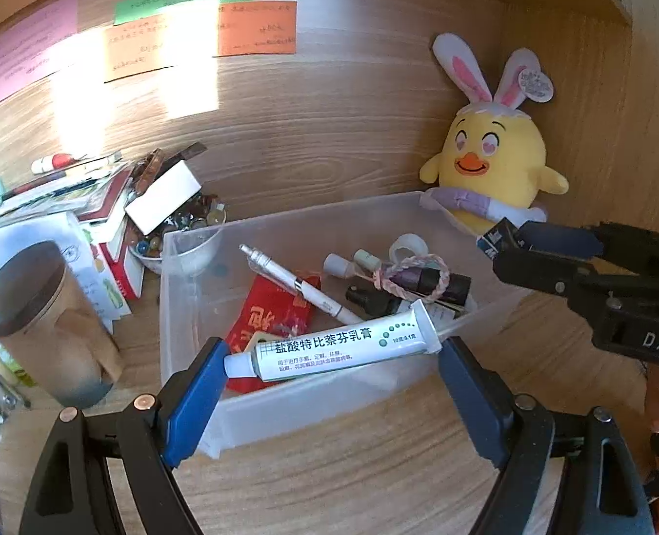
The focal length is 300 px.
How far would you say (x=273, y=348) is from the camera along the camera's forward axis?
0.105 meters

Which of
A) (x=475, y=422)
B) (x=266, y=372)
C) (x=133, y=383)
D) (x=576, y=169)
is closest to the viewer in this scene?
(x=475, y=422)

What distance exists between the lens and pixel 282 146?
1.071ft

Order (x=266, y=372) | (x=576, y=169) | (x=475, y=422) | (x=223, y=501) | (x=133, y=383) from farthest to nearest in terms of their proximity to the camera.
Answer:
(x=576, y=169), (x=133, y=383), (x=223, y=501), (x=266, y=372), (x=475, y=422)

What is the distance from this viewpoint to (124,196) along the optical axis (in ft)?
0.751

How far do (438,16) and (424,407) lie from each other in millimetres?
440

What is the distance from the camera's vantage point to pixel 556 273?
0.354 ft

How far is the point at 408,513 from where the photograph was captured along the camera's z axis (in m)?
0.137

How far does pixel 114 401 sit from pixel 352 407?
0.192m

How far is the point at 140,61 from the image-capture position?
0.201 meters

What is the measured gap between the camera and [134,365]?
20.9 centimetres

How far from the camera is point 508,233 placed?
0.528ft

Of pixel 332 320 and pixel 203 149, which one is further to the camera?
pixel 203 149

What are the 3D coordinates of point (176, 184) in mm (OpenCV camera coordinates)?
(-138, -74, 238)

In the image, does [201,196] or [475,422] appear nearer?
[475,422]

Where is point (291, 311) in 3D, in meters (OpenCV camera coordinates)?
(-0.029, 0.033, 0.225)

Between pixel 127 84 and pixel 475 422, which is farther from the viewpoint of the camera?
pixel 127 84

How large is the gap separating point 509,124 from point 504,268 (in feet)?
0.835

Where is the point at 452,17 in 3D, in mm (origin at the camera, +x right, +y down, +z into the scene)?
(163, -334, 270)

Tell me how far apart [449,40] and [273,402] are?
0.418m

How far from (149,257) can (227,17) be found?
0.823 feet

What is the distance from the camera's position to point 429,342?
0.111 metres

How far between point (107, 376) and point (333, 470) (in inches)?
7.11
